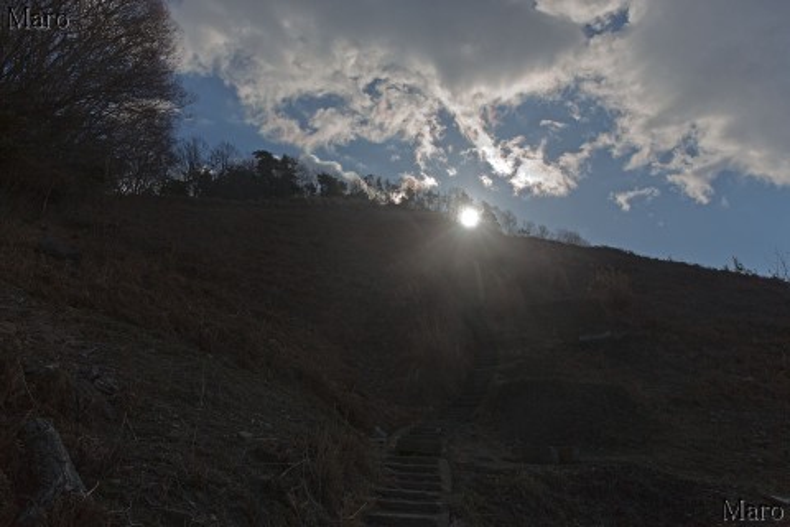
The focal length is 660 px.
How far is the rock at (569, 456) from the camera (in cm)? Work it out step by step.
Edge pixels: (556, 455), (579, 455)
Physical size ~ 37.4 cm
Apparent size = 579 - 556 = 23 px
Distance from the camera = focal length * physical size / apparent size = 660 * 37.4 / 23 = 1073.2 cm
